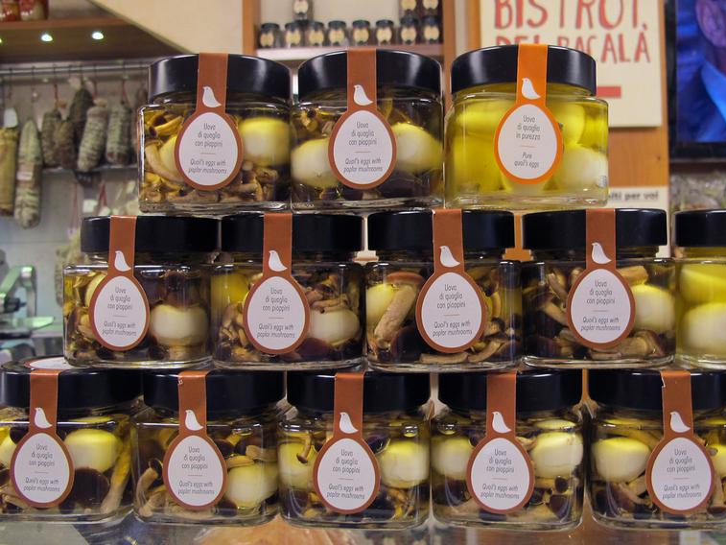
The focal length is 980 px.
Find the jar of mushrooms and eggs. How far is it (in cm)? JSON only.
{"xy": [411, 275], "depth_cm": 47.5}
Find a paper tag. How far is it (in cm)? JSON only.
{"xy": [678, 453], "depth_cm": 45.9}
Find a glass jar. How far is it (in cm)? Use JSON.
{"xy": [491, 106], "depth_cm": 48.5}
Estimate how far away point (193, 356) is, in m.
0.49
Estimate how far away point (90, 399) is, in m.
0.48
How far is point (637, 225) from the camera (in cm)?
48.1
